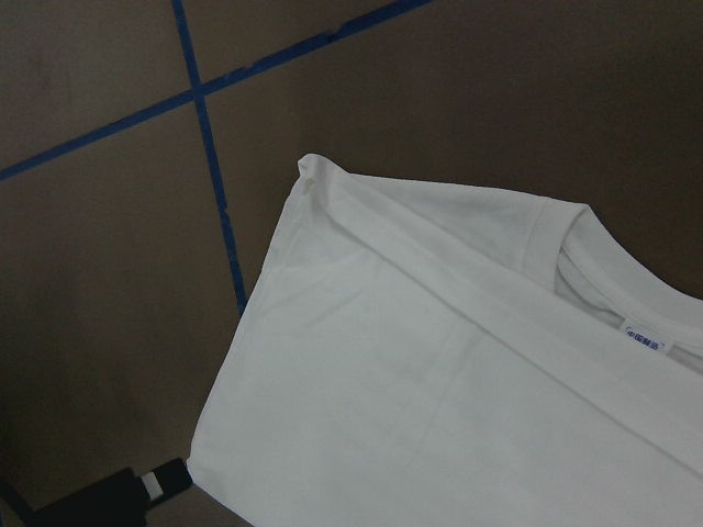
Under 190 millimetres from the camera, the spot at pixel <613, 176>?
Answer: Nope
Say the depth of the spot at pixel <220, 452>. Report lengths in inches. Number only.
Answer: 16.9
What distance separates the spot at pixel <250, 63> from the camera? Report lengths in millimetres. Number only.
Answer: 399
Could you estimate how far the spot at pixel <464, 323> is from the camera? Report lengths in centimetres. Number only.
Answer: 35.2
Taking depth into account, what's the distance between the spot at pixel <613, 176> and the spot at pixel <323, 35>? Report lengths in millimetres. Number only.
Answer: 224
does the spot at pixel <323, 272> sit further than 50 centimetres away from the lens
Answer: Nope
